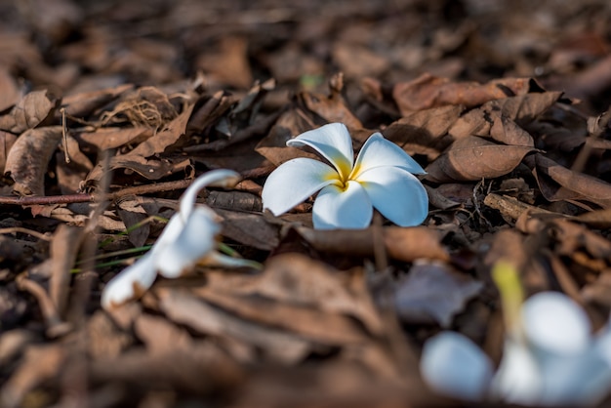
Operator: The white plumeria flower at pixel (348, 182) closer than point (265, 306)?
Robot: no
Operator: Is the plumeria petal at pixel (296, 183) at less than 10 inches from the camera?
Robot: no
Operator: depth from camera for point (432, 94)
Robot: 19.8 inches
